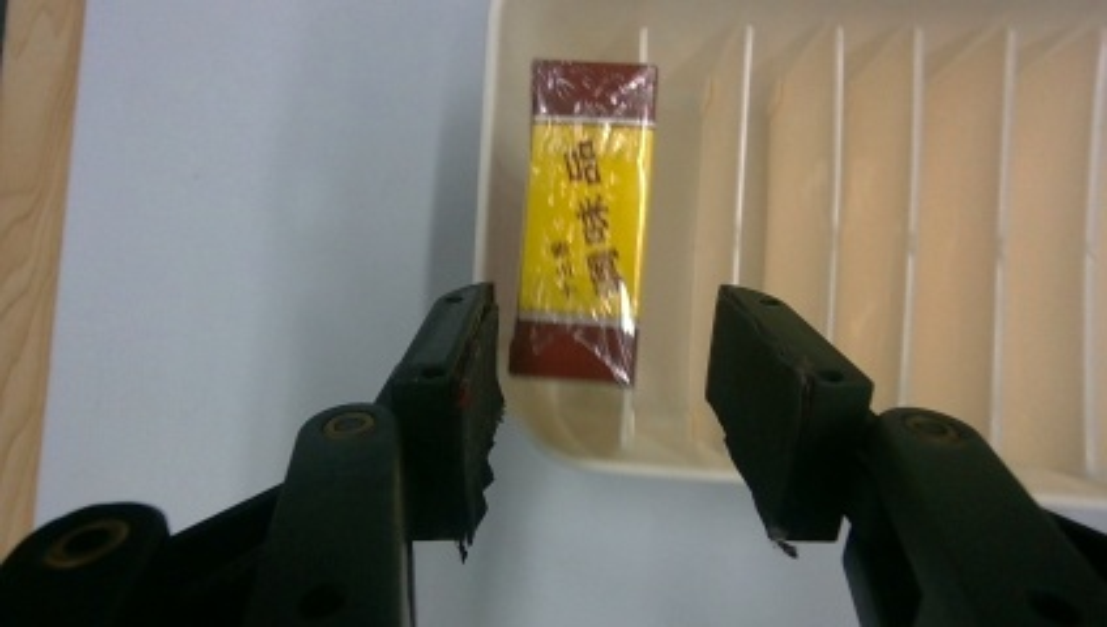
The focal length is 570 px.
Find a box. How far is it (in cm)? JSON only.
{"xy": [588, 220], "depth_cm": 12.6}
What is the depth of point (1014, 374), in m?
0.21
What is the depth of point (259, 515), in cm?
6.5
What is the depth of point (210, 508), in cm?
25.0
